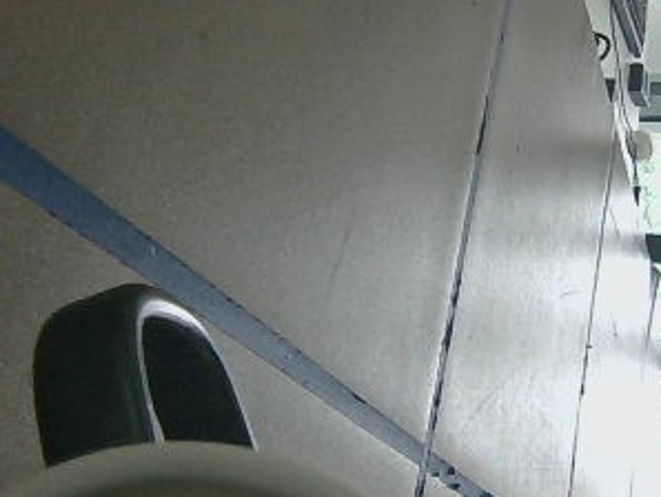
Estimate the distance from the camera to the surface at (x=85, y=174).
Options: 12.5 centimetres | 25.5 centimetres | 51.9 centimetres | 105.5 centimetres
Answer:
25.5 centimetres
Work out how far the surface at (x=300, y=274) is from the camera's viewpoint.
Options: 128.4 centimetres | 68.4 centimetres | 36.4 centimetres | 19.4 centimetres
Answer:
36.4 centimetres
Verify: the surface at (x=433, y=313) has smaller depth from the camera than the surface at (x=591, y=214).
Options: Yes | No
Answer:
Yes
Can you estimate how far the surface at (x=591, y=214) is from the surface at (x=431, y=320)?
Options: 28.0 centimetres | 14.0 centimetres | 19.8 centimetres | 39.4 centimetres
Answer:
39.4 centimetres
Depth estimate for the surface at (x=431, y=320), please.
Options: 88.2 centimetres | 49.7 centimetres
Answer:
49.7 centimetres
